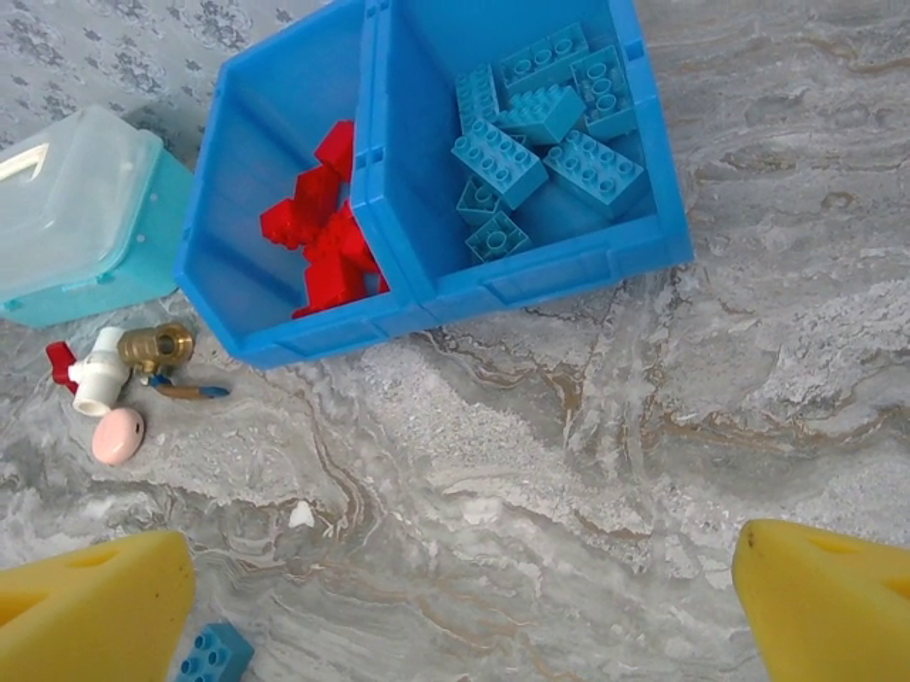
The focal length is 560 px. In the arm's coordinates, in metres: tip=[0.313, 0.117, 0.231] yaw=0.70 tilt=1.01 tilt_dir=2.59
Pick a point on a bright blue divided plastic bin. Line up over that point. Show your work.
Bright blue divided plastic bin: pixel (421, 41)
Spot straight below the gripper: (666, 604)
Gap right in the picture ≈ -0.087 m
Gap up in the picture ≈ 0.367 m
Picture right, in the arm's axes = (cos(yaw), sin(yaw)) = (cos(0.70), sin(0.70)) = (0.765, 0.644)
Picture up, in the arm's axes = (-sin(yaw), cos(yaw)) = (-0.644, 0.765)
Move = gap right × picture right + gap up × picture up = -0.087 × (0.765, 0.644) + 0.367 × (-0.644, 0.765) = (-0.303, 0.225) m
New position = tip + move = (0.313, 0.117) + (-0.303, 0.225) = (0.010, 0.342) m
Length of the move = √((-0.303)² + 0.225²) = 0.377 m
Lined up before moving (within 0.02 m)? 0.377 ≥ 0.02, so no
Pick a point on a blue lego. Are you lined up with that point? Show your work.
Blue lego: pixel (491, 155)
Spot straight below the gripper: (666, 604)
Gap right in the picture ≈ -0.052 m
Gap up in the picture ≈ 0.266 m
Picture right, in the arm's axes = (cos(yaw), sin(yaw)) = (cos(0.70), sin(0.70)) = (0.765, 0.644)
Picture up, in the arm's axes = (-sin(yaw), cos(yaw)) = (-0.644, 0.765)
Move = gap right × picture right + gap up × picture up = -0.052 × (0.765, 0.644) + 0.266 × (-0.644, 0.765) = (-0.211, 0.170) m
New position = tip + move = (0.313, 0.117) + (-0.211, 0.170) = (0.102, 0.287) m
Length of the move = √((-0.211)² + 0.170²) = 0.271 m
Lined up (within 0.02 m)? 0.271 ≥ 0.02, so no
